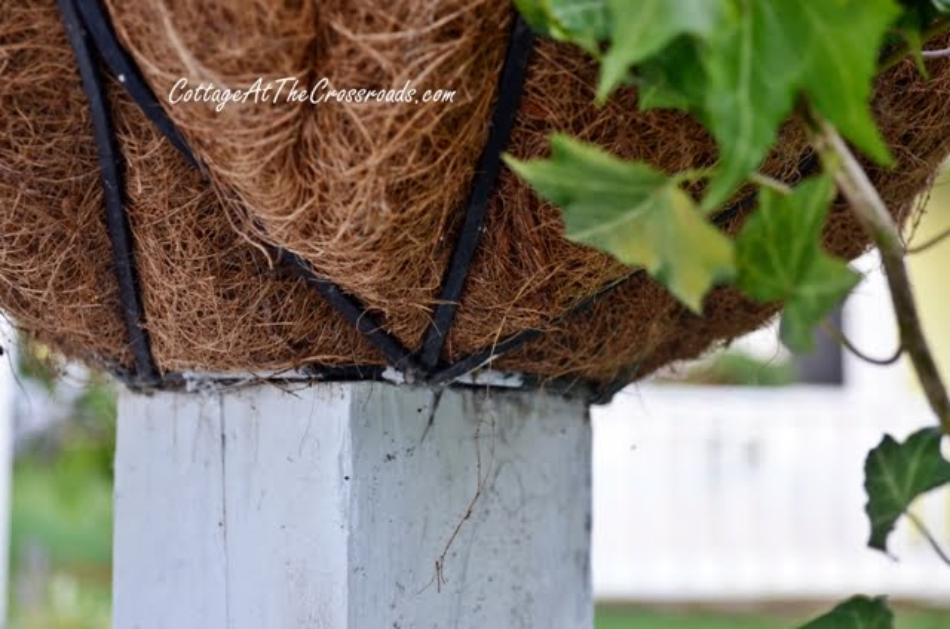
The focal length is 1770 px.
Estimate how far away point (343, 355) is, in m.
0.586
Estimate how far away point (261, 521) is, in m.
0.605
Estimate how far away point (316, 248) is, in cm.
51.5
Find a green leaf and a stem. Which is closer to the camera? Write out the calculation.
Green leaf: pixel (633, 215), depth: about 42.4 cm
Stem: pixel (857, 350), depth: about 48.2 cm
Comparison: 42.4 < 48.2
Answer: green leaf
